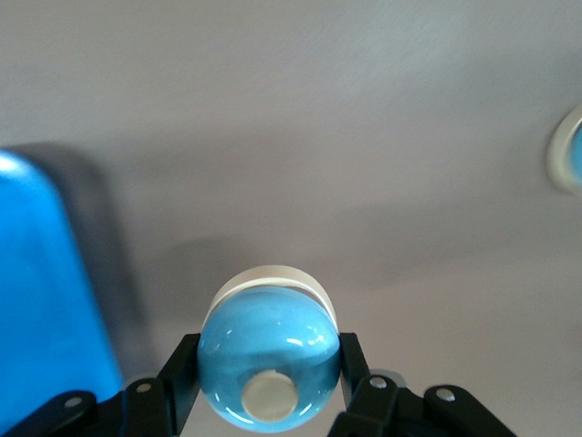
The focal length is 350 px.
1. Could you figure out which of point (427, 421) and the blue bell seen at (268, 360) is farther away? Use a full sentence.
From the camera's viewpoint, the farther of point (427, 421) and the blue bell seen at (268, 360) is the blue bell seen at (268, 360).
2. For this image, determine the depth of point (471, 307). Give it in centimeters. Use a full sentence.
The estimated depth of point (471, 307) from the camera is 28.2 cm.
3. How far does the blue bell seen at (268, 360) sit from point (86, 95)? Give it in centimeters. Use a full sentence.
The distance from point (86, 95) to the blue bell seen at (268, 360) is 20.0 cm.
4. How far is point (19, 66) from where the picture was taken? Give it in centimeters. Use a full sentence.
From the viewpoint of this photo, point (19, 66) is 21.3 cm away.
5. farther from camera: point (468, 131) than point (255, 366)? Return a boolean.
True
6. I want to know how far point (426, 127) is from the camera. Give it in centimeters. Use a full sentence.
From the viewpoint of this photo, point (426, 127) is 23.7 cm away.
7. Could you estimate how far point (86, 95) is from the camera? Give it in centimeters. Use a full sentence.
From the viewpoint of this photo, point (86, 95) is 21.9 cm away.
